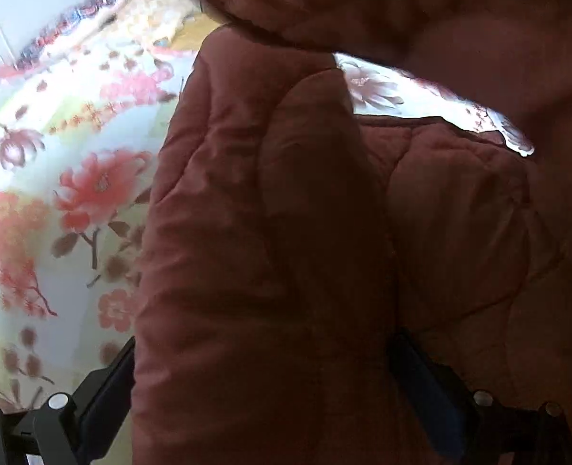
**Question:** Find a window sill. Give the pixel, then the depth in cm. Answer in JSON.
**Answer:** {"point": null, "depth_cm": null}

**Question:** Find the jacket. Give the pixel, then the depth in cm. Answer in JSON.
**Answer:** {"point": [270, 277], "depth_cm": 9}

